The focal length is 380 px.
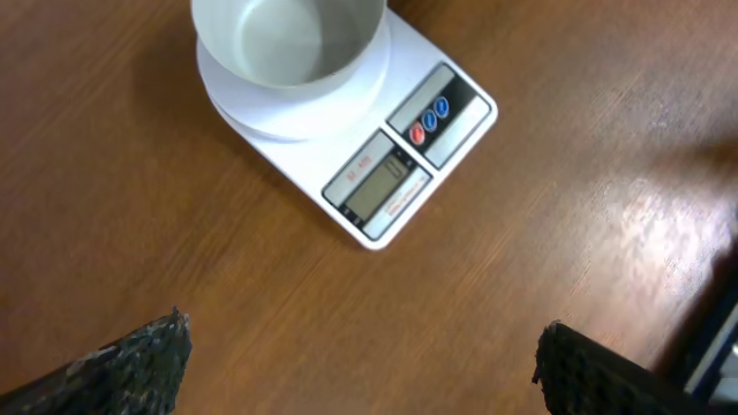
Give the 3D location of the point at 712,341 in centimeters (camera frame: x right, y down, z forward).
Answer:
(24.6, 9.6, 26.6)

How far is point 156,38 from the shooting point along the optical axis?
31.8 centimetres

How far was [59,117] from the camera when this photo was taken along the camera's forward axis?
0.307 metres

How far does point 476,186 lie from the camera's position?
300mm

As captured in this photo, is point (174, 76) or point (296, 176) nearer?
point (296, 176)

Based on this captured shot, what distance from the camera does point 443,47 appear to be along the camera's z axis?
0.317 metres

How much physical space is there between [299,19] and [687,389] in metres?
0.386

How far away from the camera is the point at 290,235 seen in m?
0.293

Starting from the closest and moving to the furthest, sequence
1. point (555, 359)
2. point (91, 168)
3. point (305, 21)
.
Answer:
point (555, 359) < point (305, 21) < point (91, 168)

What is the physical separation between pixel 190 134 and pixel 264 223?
9.7 centimetres

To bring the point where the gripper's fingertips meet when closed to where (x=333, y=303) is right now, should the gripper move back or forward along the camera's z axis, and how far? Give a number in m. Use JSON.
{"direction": "forward", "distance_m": 0.191}

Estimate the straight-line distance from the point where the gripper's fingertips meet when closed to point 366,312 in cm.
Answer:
19.5

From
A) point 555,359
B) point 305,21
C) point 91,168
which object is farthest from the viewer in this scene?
point 91,168

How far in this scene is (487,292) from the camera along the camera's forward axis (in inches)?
11.35

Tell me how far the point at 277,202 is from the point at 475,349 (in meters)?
0.190

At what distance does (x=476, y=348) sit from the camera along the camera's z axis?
28.2 centimetres

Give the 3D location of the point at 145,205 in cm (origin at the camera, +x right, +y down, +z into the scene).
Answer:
(-17.8, -0.2, 29.7)

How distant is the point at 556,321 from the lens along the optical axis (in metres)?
0.286

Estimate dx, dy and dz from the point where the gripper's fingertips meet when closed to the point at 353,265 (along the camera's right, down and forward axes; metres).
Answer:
(-0.011, 0.011, 0.195)

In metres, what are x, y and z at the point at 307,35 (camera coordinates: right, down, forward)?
(-0.046, -0.127, 0.274)

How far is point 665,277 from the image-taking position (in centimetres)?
29.1

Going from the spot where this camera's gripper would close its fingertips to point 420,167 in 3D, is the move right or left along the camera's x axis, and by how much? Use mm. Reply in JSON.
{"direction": "right", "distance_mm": 39}

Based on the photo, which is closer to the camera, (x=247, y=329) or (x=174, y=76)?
(x=247, y=329)

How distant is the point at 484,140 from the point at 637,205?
13.3 centimetres

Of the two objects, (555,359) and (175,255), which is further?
(175,255)

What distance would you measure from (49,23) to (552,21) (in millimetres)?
435

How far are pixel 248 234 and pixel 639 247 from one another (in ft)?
1.014
